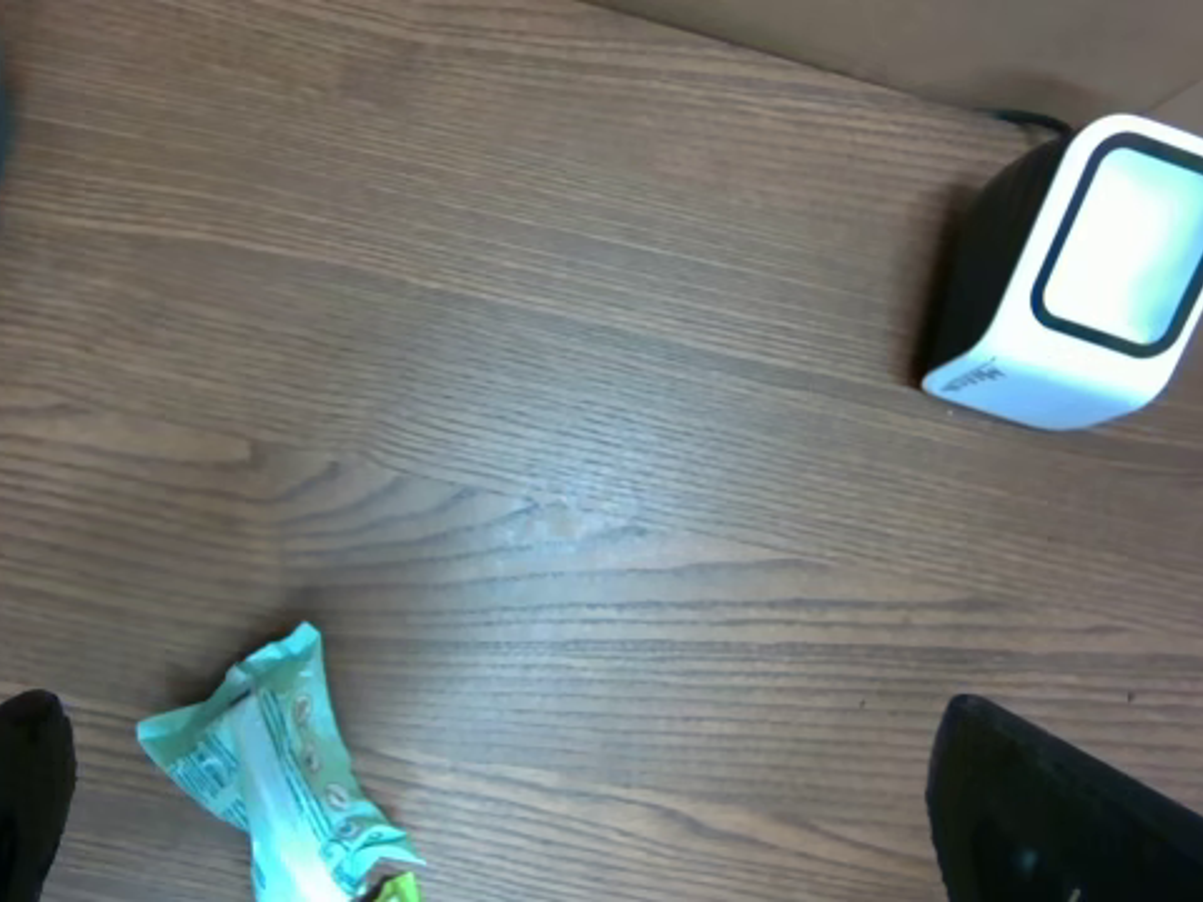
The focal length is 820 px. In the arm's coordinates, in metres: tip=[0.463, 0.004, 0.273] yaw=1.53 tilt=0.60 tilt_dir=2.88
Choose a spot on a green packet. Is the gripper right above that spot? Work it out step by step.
Green packet: pixel (249, 750)
Where the gripper would land: (395, 605)
Offset right in the image ≈ -0.057 m
Offset up in the image ≈ -0.053 m
Image right, in the arm's axes = (cos(yaw), sin(yaw)) = (cos(1.53), sin(1.53)) = (0.041, 0.999)
Image up, in the arm's axes = (-sin(yaw), cos(yaw)) = (-0.999, 0.041)
Move = offset right × image right + offset up × image up = -0.057 × (0.041, 0.999) + (-0.053) × (-0.999, 0.041) = (0.051, -0.059) m
New position = tip + move = (0.463, 0.004) + (0.051, -0.059) = (0.514, -0.055) m
Length of the move = √(0.051² + (-0.059)²) = 0.078 m
Lined up (within 0.02 m)? 0.078 ≥ 0.02, so no
